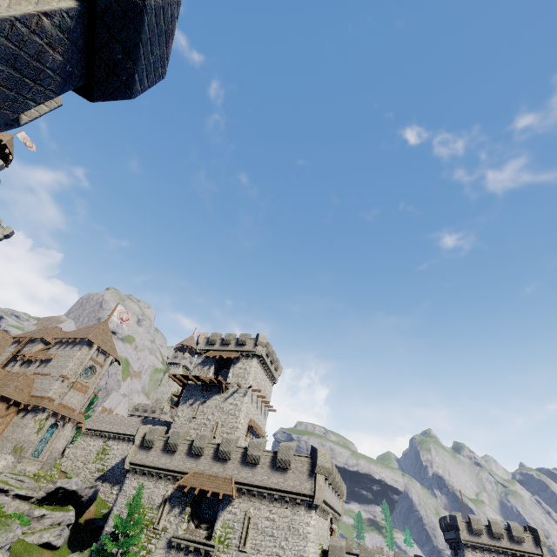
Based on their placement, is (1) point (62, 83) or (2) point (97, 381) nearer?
(1) point (62, 83)

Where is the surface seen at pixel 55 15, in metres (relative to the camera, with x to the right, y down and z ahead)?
(-2.16, -2.54, 2.69)

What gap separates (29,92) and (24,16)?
0.66 m

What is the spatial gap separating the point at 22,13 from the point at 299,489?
99.2 feet

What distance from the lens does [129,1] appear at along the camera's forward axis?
10.7 feet

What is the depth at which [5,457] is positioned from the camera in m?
29.8

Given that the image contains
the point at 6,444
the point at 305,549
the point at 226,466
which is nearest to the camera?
the point at 305,549

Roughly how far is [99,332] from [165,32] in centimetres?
4711

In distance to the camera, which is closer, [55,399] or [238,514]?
[238,514]

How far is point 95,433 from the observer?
156ft

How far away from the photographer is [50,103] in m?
5.42

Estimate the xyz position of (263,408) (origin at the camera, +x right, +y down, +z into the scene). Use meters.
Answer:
(-2.32, 19.80, 42.38)

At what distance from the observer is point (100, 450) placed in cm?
4519

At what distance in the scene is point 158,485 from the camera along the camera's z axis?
2750 centimetres

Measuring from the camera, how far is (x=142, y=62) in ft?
13.1

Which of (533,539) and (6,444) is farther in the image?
(533,539)

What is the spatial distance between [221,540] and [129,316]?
37.4m

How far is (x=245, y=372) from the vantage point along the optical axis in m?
39.5

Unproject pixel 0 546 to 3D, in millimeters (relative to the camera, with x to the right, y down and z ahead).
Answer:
(-22574, 21726, 22609)

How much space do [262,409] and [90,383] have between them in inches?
973

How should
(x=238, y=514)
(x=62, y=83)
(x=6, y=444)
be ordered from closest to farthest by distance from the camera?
(x=62, y=83) < (x=238, y=514) < (x=6, y=444)

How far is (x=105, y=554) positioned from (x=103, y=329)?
29.3m

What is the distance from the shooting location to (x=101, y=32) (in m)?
3.26
